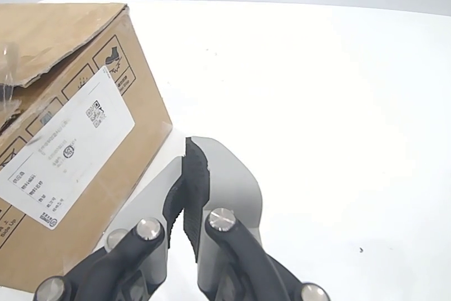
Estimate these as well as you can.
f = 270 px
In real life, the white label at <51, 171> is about 5.2in long.
